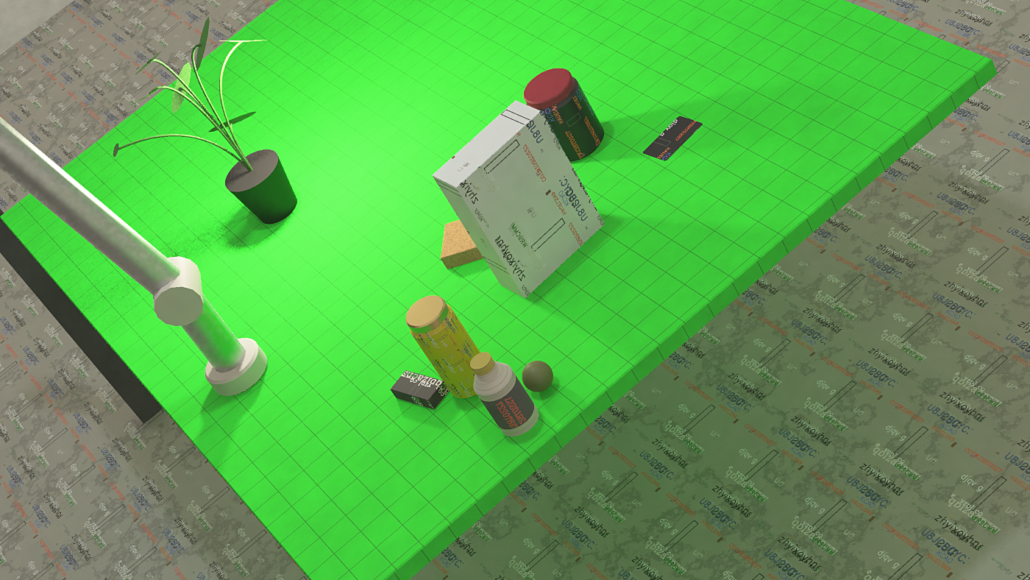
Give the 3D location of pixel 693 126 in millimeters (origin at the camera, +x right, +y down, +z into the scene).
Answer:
(268, -245, 2914)

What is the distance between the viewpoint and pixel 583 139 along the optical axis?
9.698 feet

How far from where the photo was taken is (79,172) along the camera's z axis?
3663 mm

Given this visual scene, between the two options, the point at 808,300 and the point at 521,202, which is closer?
the point at 521,202

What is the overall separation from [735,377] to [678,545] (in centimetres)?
36.7

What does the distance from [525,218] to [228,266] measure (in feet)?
2.192

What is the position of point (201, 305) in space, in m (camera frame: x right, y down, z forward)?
(-0.458, 0.022, 2.839)

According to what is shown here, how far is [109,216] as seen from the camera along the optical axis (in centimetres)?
275.6

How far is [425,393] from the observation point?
8.905 feet

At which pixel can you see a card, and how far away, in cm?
(672, 138), 291.5 cm

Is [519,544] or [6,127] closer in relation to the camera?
[6,127]

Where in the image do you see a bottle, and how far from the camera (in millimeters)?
(503, 395), 2553 millimeters

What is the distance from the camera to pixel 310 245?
3143mm

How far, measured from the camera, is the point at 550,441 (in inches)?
101.26

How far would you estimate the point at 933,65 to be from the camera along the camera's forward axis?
2.767m

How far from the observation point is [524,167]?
2722mm

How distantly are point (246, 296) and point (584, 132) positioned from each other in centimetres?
61.5

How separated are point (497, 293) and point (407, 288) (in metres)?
0.173

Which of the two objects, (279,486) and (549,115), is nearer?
(279,486)
